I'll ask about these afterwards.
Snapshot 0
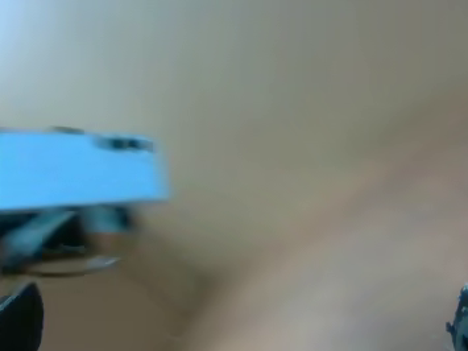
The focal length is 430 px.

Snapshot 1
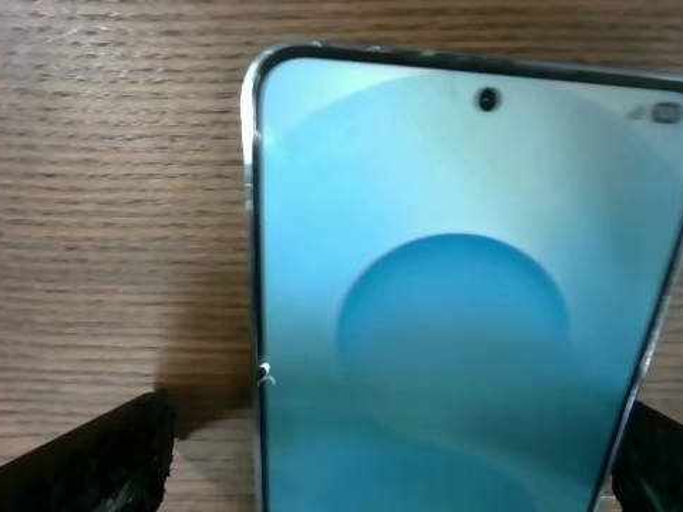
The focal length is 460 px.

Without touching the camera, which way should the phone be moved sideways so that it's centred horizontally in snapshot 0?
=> Right
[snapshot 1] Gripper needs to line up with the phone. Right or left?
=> Right
